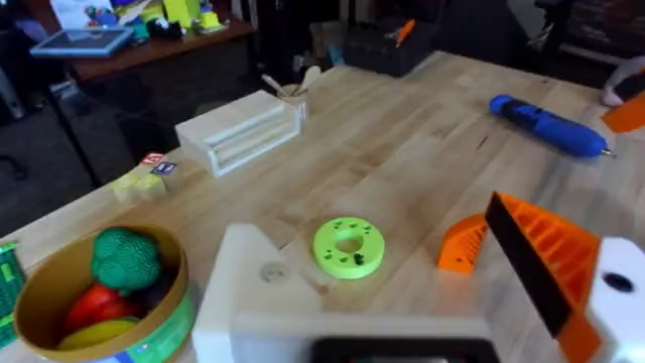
What's the biggest dimension of the wooden box at <229, 135>? Measure in mm. Just the number.
204
Work out which of the round green toy at <348, 240> and the wooden box at <229, 135> is closer to the camera.
round green toy
Set the gripper width for the round green toy at <348, 240>: how wide is it? Measure in mm. Just the number.
85
